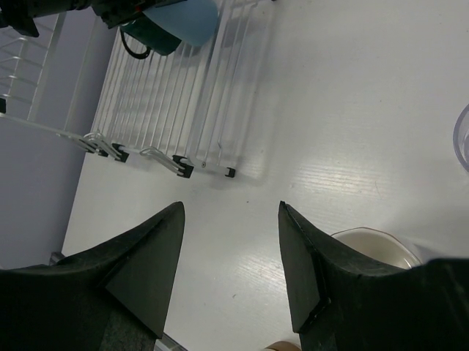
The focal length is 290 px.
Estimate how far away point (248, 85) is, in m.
0.46
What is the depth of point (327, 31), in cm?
39.4
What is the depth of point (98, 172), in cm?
69.5
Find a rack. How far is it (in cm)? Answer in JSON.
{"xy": [174, 110], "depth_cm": 56.2}
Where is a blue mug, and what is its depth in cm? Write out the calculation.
Pixel: (191, 20)
Opposite edges: (154, 23), (217, 23)
Apparent size = 217 - 154 = 63 px
Physical size ≈ 9.8 cm
Distance from the camera = focal length · physical size / apparent size = 290 · 9.8 / 63 = 45.1 cm
